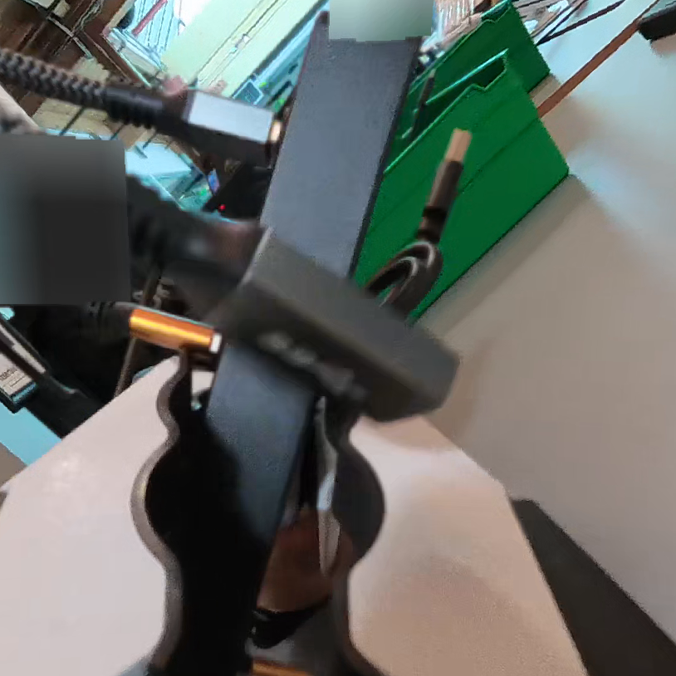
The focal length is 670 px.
**Question:** depth of pixel 339,153 relative to pixel 285,258, how much more
Report lengths in cm.
**Answer:** 2.3

**Question:** depth of pixel 313,521 relative to the hub at 326,171, how much more
Report lengths in cm.
**Answer:** 12.4

**Question:** depth of pixel 390,104 relative to pixel 389,364, how much more
Report lengths in cm.
**Answer:** 2.0

**Question:** depth of pixel 614,566 relative to pixel 269,544, how much more
Report lengths in cm.
**Answer:** 9.4

**Question:** Not the pixel distance, the real one: how far is pixel 390,104 from the hub at 326,171 (cm)?
**Answer:** 1.5

